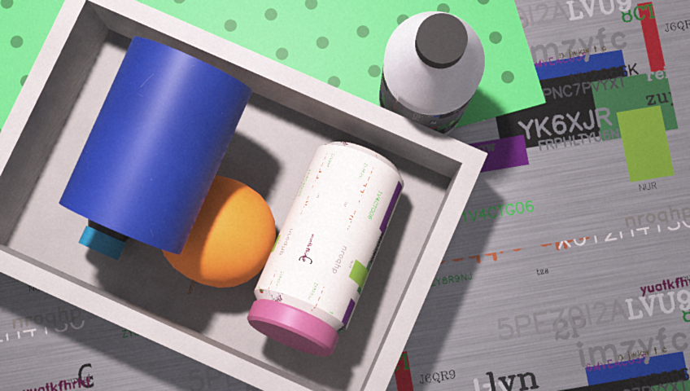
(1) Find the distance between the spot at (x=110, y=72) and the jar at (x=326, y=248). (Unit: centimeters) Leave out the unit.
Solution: 22.4
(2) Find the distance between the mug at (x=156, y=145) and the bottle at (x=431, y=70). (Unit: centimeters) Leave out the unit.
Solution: 16.9
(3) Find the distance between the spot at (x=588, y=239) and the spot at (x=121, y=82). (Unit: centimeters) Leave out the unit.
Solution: 35.3
